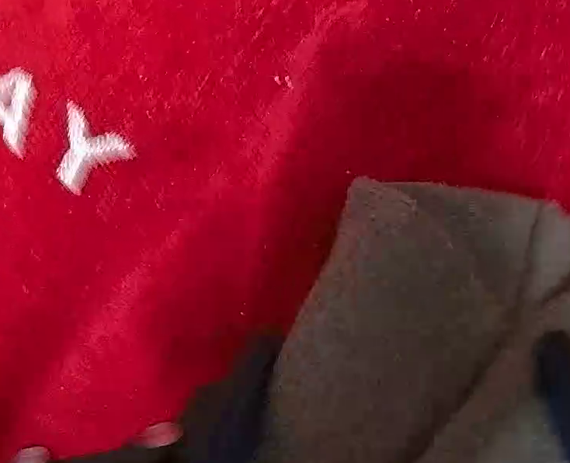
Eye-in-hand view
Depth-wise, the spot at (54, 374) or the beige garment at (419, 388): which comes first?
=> The beige garment at (419, 388)
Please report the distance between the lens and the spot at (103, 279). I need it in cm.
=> 15 cm
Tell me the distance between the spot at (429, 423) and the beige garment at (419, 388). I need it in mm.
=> 8 mm
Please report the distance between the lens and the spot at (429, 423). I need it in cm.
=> 10 cm
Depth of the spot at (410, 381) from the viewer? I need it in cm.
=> 10 cm
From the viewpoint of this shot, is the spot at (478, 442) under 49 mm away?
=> No
